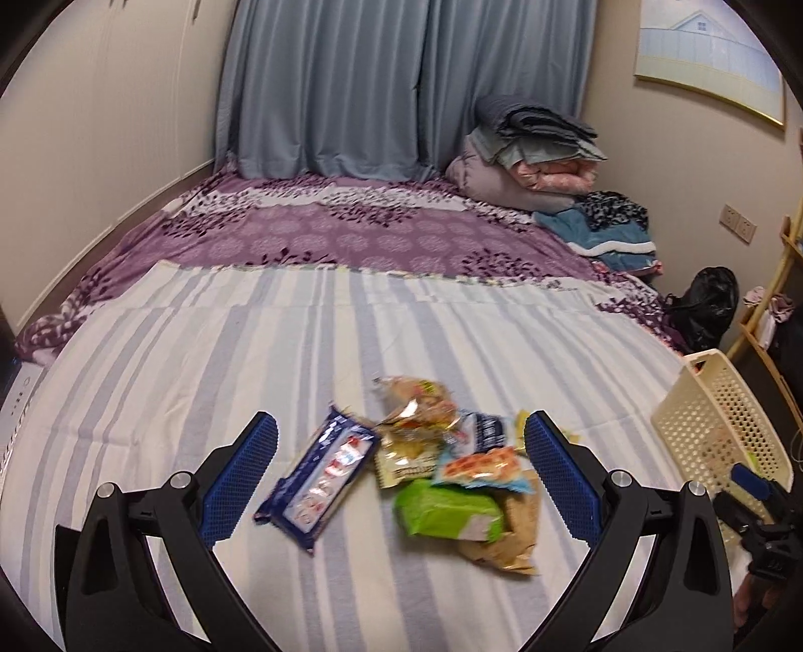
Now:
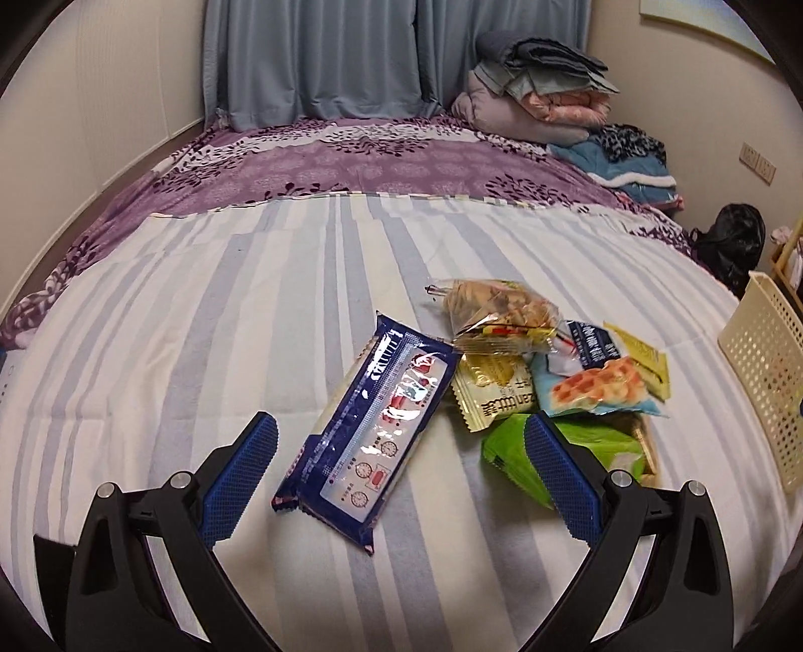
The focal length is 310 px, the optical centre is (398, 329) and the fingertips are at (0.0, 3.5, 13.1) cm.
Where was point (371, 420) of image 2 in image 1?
[318, 473]
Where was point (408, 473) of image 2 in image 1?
[342, 508]
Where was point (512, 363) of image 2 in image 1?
[424, 443]
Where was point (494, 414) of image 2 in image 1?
[401, 478]
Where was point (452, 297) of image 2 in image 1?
[388, 391]
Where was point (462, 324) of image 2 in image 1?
[389, 414]
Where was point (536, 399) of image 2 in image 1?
[438, 470]
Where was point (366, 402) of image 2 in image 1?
[315, 462]
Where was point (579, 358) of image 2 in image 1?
[474, 444]
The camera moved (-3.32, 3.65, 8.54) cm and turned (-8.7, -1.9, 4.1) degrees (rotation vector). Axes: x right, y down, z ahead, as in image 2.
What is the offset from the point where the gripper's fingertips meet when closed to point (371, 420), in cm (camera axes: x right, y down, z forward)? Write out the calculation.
Same point in image 1: (318, 473)
Lens distortion: too large to triangulate
Estimated depth ~ 13.7 cm
Right of the camera ~ -1.2 cm
Down from the camera ~ 4.2 cm
Offset = (right, down, depth) - fingertips = (-1.2, 4.2, 13.7) - (0.0, 3.5, 13.1) = (-1.2, 0.7, 0.6) cm
Between the fingers? yes
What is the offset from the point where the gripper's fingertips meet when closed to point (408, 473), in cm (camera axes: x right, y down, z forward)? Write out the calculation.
Same point in image 1: (342, 508)
Lens distortion: too large to triangulate
Estimated depth ~ 15.3 cm
Right of the camera ~ 0.5 cm
Down from the camera ~ 7.7 cm
Offset = (right, down, depth) - fingertips = (0.5, 7.7, 15.3) - (0.0, 3.5, 13.1) = (0.5, 4.2, 2.2) cm
Between the fingers? no
